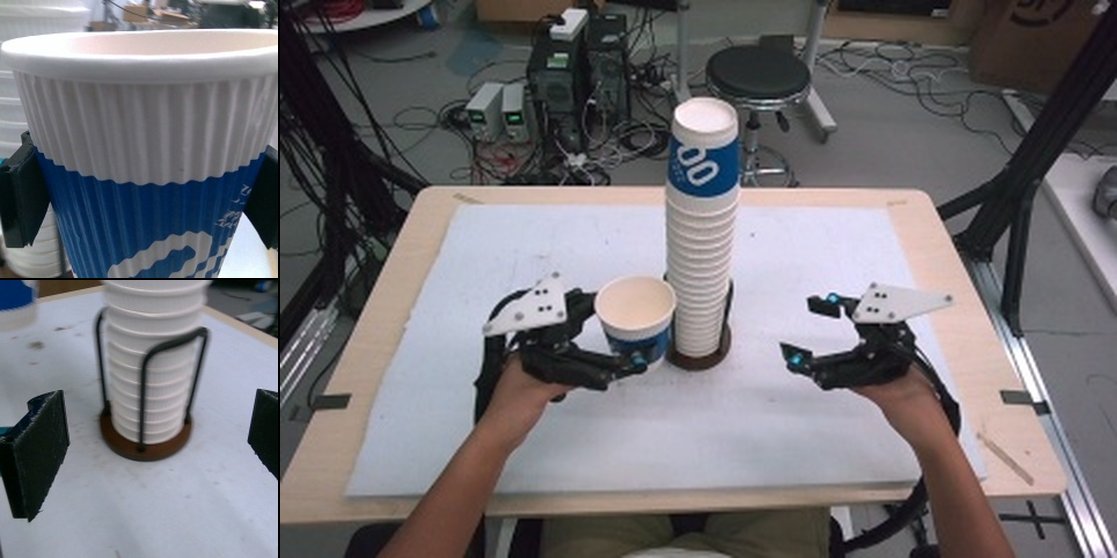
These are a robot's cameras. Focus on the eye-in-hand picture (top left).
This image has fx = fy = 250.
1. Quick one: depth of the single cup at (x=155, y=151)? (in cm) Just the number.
5.3
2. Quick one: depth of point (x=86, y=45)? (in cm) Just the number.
9.9
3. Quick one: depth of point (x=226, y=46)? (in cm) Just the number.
9.9
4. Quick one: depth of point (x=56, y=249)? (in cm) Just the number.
19.7
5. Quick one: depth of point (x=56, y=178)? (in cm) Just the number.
6.6
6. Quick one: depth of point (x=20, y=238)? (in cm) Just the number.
7.3
